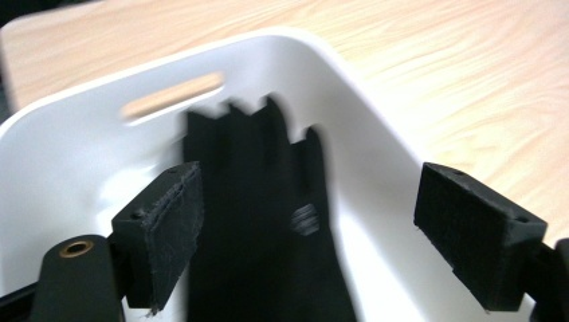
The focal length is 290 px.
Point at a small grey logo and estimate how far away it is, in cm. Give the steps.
Location: (305, 224)
Opposite edges: (298, 209), (311, 234)
Size in the image = sqrt((311 - 298)^2 + (234 - 209)^2) = 28 px
True size ≈ 2.0 cm
Depth = focal length * true size / size in the image = 290 * 2.0 / 28 = 20.7 cm
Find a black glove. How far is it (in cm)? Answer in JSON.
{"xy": [266, 274], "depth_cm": 19.2}
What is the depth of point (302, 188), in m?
0.222
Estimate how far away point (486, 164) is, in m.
0.283
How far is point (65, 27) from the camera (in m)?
0.308
